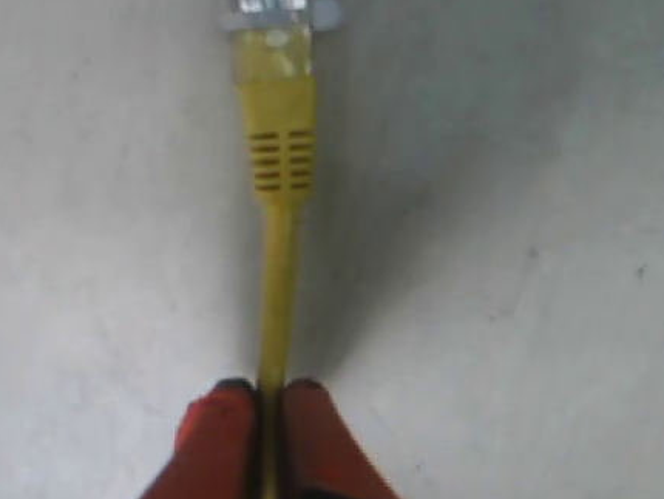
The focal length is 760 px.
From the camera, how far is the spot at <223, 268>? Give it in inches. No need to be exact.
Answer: 5 inches
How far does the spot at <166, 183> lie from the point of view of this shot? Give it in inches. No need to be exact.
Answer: 5 inches
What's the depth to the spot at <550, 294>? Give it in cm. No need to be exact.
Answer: 13 centimeters
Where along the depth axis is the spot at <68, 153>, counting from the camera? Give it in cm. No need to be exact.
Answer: 12 centimeters
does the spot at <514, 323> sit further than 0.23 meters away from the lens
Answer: nope
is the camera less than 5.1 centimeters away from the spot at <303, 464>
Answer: nope
